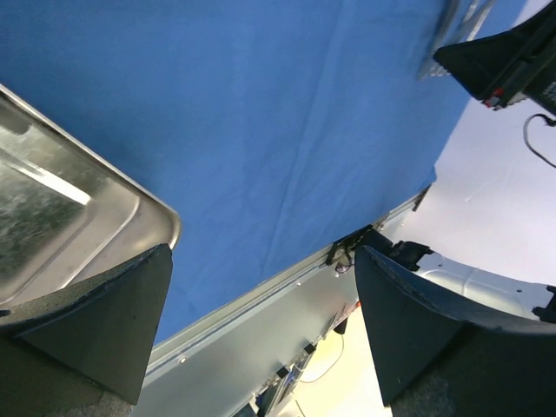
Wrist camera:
[INFO] the tray at <69, 217> lateral side: Left.
[INFO] fingertips to the tray at <69, 217> along approach axis: 52 mm.
